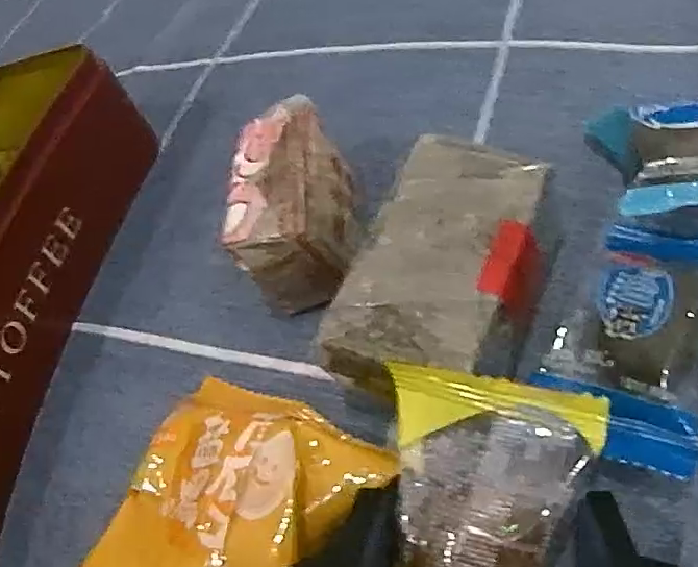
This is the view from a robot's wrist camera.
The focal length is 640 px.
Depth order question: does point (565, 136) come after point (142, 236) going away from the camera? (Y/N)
N
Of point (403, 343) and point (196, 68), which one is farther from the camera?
point (196, 68)
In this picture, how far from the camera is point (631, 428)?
4.3 in
